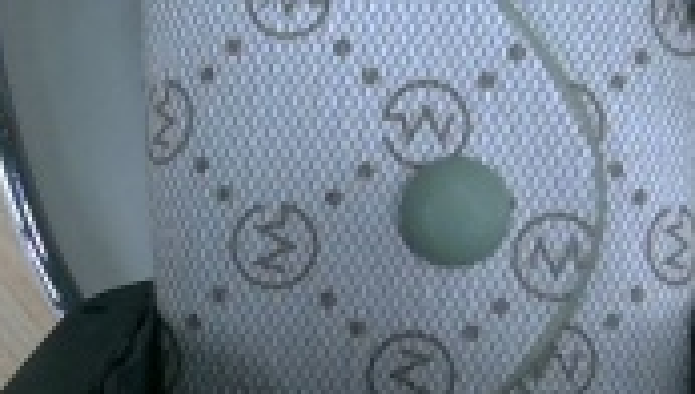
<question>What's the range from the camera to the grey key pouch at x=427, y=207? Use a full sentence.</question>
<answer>Seen from the camera, the grey key pouch at x=427, y=207 lies at a depth of 7.5 cm.</answer>
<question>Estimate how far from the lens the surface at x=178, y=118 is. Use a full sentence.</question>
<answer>Measured from the camera, the surface at x=178, y=118 is 7.7 cm away.</answer>
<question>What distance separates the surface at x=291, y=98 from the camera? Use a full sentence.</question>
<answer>Looking through the camera, the surface at x=291, y=98 is about 7.6 cm away.</answer>
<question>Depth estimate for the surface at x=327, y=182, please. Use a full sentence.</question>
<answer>In this image, the depth of the surface at x=327, y=182 is roughly 7.6 cm.</answer>
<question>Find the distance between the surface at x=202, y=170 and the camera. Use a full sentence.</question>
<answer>Along the camera's viewing axis, the surface at x=202, y=170 is 7.7 cm out.</answer>
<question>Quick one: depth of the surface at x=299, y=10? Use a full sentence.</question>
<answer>The camera is separated from the surface at x=299, y=10 by 7.6 cm.</answer>
